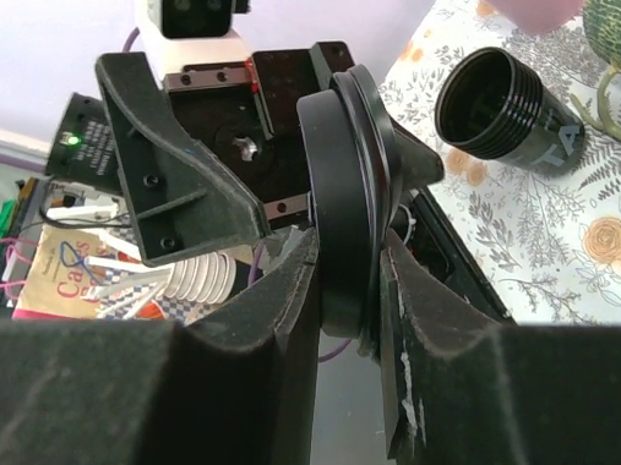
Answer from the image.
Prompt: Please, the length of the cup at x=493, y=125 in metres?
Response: 0.136

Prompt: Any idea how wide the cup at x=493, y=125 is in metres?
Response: 0.079

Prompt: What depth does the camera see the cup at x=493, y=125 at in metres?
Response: 0.373

